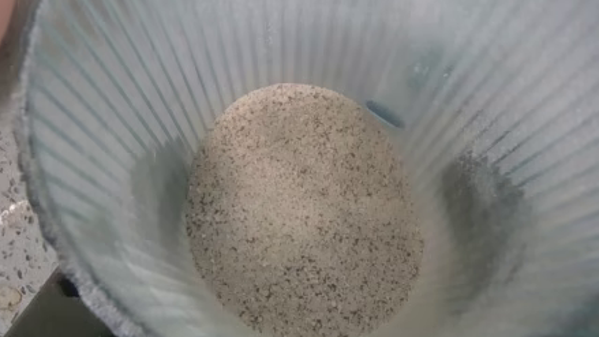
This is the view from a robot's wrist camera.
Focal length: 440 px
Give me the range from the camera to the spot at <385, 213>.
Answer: about 16.5cm
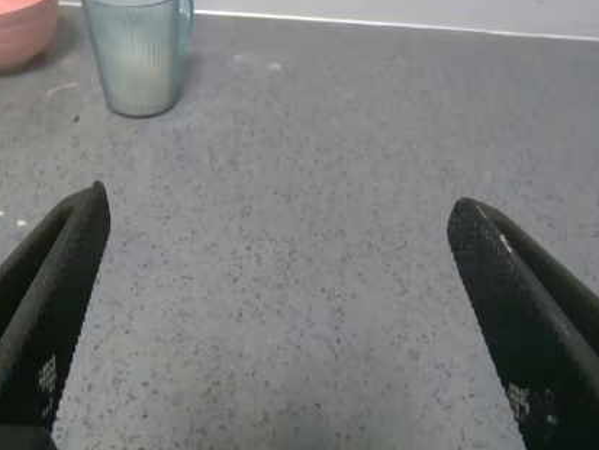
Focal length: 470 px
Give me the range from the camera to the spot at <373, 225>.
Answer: about 37.8cm
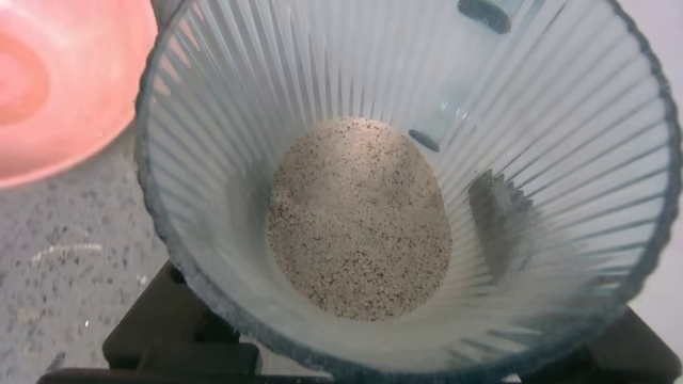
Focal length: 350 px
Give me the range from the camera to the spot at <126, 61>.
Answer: about 17.9cm
